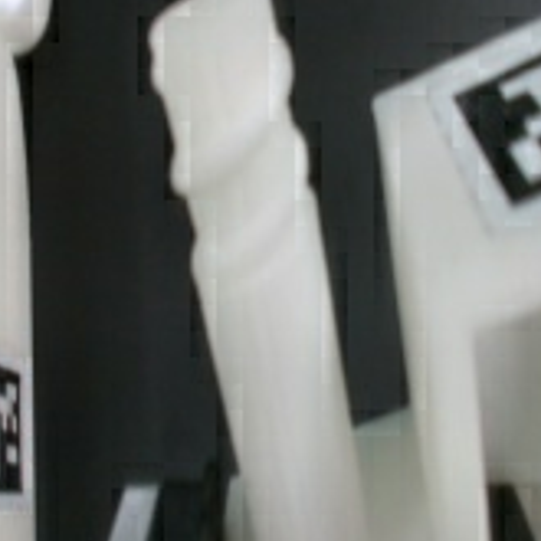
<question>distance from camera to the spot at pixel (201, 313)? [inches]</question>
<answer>Approximately 6.5 in.</answer>
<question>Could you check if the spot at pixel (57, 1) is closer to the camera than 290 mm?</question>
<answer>Yes</answer>
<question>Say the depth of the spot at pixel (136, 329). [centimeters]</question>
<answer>The spot at pixel (136, 329) sits about 16.6 cm away.</answer>
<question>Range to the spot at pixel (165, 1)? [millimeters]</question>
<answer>The spot at pixel (165, 1) sits about 181 mm away.</answer>
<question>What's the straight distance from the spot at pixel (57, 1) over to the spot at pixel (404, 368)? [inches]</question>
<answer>Close to 5.4 in.</answer>
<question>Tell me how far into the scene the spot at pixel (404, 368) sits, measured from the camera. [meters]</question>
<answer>Estimated at 0.157 m.</answer>
